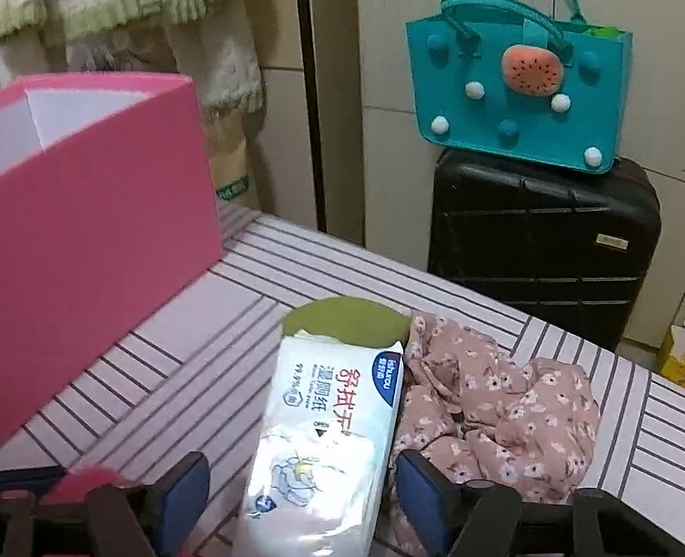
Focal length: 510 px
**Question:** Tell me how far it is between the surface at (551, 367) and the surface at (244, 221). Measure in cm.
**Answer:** Roughly 21.5 cm.

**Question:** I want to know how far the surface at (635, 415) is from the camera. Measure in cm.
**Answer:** Roughly 19.2 cm.

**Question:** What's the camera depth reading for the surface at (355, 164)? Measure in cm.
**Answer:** Roughly 113.8 cm.

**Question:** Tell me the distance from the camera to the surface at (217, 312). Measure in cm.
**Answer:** Roughly 24.9 cm.

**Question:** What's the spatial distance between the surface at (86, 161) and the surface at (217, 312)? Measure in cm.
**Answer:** Roughly 10.1 cm.

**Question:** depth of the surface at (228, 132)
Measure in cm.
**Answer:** Roughly 106.5 cm.

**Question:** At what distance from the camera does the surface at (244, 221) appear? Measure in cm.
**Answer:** Roughly 31.7 cm.

